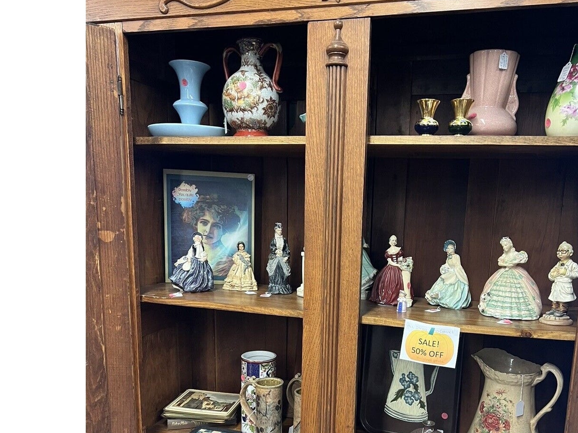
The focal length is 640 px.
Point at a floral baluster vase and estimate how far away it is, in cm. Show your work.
Pixel: (251, 89)
Endpoints: (251, 135), (252, 38)
Span in pixels = sqrt((252 - 251)**2 + (135 - 38)**2) = 97 px
Actual span ~ 25.4 cm
Depth = focal length * actual span / span in pixels = 640 * 25.4 / 97 = 167.6 cm
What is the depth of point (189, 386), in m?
2.062
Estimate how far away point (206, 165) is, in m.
1.972
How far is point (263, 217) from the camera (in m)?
1.960
